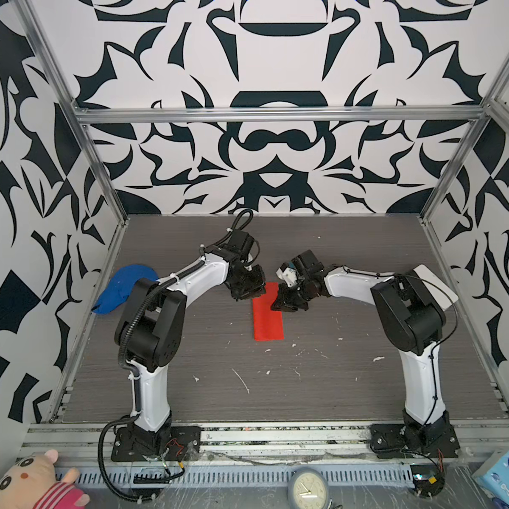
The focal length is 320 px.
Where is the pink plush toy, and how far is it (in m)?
(34, 481), 0.643 m
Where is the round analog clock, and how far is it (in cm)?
(308, 487), 66.3 cm
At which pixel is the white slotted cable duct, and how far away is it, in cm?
(216, 475), 71.5 cm
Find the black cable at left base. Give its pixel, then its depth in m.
(98, 447), 0.702 m
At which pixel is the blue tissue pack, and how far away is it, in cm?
(507, 480), 66.4 cm
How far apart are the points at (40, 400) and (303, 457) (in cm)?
67.4
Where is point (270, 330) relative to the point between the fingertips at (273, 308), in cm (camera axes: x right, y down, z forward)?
-1.0, 5.8, -4.4
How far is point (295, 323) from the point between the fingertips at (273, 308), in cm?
8.1
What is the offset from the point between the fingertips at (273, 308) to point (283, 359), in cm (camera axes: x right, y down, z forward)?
2.5, 12.4, -9.3
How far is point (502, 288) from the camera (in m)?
0.898
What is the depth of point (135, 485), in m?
0.715
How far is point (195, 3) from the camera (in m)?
0.758
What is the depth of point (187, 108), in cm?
95.9
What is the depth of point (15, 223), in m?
0.746
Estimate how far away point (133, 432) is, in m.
0.655
